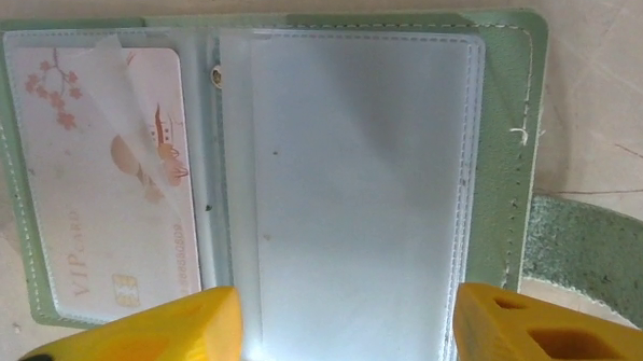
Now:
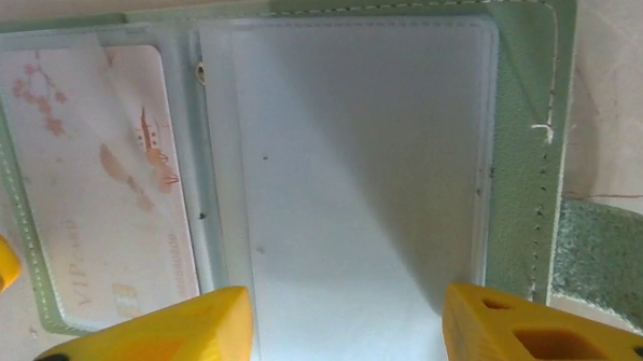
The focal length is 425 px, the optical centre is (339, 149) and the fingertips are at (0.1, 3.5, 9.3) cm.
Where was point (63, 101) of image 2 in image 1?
[77, 97]
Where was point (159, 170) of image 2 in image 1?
[170, 164]
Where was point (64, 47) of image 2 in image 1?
[83, 47]
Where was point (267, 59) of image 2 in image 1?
[282, 66]
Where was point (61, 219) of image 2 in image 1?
[65, 210]
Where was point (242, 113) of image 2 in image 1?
[255, 113]
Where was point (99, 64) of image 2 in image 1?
[119, 63]
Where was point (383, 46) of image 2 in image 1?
[389, 58]
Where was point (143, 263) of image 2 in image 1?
[146, 253]
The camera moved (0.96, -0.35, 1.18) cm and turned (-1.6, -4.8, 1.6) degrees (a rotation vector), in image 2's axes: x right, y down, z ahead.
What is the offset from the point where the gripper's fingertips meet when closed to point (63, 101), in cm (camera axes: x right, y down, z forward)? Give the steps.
In image 1: (77, 97)
Lens distortion: small
With the camera's turn undone = (77, 97) rotated by (1.6, 4.8, -1.6) degrees = (122, 94)
Disparity in x = 122 - 63 = 59 px
Pixels from centre = 122 - 339 = -217 px
Depth = (focal length * move right - pixels from centre * move ahead) / disparity = (425 * 0.96 - (-217) * 1.18) / 59 = (408 - (-256.06)) / 59 = 664.06 / 59 = 11.3 cm
Right of the camera ~ -7.5 cm
Down from the camera ~ -1.3 cm
From the fingertips = (right, down, depth) - fingertips = (-7.5, -1.3, 11.3) - (0.1, 3.5, 9.3) = (-7.6, -4.8, 2.0) cm
If I closed now, would that point be between the fingertips? no
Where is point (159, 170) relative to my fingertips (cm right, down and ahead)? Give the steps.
In image 1: (170, 164)
Lens distortion: small
With the camera's turn undone = (170, 164) rotated by (1.6, 4.8, -1.6) degrees = (210, 156)
Disparity in x = 210 - 159 = 51 px
Pixels from centre = 210 - 339 = -129 px
Depth = (focal length * move right - pixels from centre * move ahead) / disparity = (425 * 0.96 - (-129) * 1.18) / 51 = (408 - (-152.22)) / 51 = 560.22 / 51 = 11.0 cm
Right of the camera = (x - centre x) * depth / focal length = (159 - 339) * 11.0 / 425 = -4.7 cm
Down from the camera = (y - centre y) * depth / focal length = (170 - 149) * 11.0 / 425 = 0.5 cm
From the fingertips = (right, down, depth) - fingertips = (-4.7, 0.5, 11.0) - (0.1, 3.5, 9.3) = (-4.8, -3.0, 1.7) cm
If I closed now, would that point be between the fingertips? no
